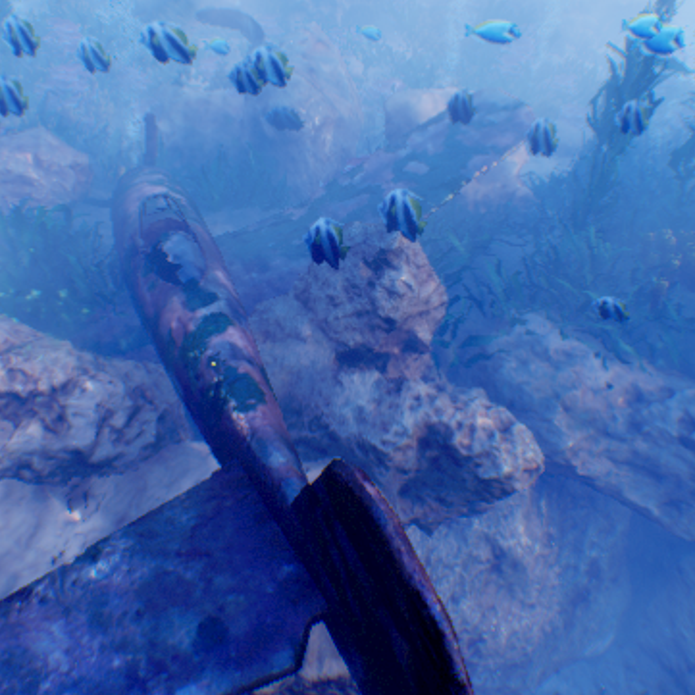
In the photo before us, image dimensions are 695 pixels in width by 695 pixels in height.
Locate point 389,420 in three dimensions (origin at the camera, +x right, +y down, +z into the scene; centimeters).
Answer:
(44, 71, 654)

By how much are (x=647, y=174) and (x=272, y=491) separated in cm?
1202

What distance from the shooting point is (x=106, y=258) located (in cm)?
959

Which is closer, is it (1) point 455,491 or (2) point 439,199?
(1) point 455,491

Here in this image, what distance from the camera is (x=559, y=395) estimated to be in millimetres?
8696

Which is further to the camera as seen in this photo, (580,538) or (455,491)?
(580,538)

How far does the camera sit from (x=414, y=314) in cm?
737

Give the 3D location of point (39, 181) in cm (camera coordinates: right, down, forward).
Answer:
(-544, -296, 1050)

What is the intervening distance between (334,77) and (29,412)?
11.1m

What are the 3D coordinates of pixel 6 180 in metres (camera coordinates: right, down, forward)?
(-5.86, -2.92, 10.23)

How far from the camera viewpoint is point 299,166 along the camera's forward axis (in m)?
12.6

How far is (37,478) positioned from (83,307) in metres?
3.48

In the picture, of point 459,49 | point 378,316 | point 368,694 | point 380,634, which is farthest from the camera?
point 459,49

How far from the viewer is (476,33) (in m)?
8.30

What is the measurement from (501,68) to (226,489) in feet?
62.2

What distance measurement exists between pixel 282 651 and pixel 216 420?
2.07 metres

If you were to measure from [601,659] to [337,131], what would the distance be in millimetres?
10993

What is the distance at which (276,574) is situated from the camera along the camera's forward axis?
4.02m

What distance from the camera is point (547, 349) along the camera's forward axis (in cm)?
929

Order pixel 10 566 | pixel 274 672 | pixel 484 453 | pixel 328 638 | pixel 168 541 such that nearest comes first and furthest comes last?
pixel 274 672 → pixel 168 541 → pixel 328 638 → pixel 10 566 → pixel 484 453

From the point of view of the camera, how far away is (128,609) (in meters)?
3.85

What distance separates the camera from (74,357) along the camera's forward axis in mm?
6574
